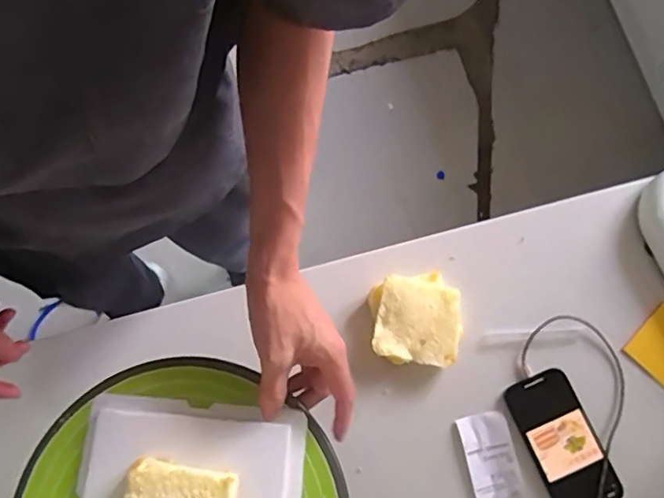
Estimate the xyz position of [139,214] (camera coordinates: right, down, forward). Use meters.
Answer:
(-0.175, -0.031, 0.510)

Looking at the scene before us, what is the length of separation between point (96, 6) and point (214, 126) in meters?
0.218

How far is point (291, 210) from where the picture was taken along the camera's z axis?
442mm

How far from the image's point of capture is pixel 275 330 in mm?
451

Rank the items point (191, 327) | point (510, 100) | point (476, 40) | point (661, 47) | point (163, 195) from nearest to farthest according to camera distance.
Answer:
1. point (163, 195)
2. point (191, 327)
3. point (661, 47)
4. point (476, 40)
5. point (510, 100)

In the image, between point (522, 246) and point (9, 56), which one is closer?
point (9, 56)

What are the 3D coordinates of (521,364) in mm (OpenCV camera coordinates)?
(213, 130, 628)

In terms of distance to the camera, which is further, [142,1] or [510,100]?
[510,100]

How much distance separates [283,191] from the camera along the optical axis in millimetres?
438

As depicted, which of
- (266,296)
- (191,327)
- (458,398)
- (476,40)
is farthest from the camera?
(476,40)

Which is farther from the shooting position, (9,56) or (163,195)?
(163,195)

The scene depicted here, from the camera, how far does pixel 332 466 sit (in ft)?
1.619

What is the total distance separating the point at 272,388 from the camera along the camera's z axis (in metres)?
0.465

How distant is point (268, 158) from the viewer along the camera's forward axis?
44.1 cm

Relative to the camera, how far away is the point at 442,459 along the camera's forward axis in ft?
2.046

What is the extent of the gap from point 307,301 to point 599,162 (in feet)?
4.631

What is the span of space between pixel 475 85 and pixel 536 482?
48.12 inches

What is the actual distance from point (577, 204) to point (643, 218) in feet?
0.245

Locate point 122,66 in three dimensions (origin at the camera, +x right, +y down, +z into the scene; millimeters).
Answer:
(-106, -92, 285)

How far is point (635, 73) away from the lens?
1.550 m

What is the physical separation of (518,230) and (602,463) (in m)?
0.270

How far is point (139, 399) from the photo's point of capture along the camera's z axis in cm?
50.9

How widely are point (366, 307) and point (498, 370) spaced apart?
0.538ft
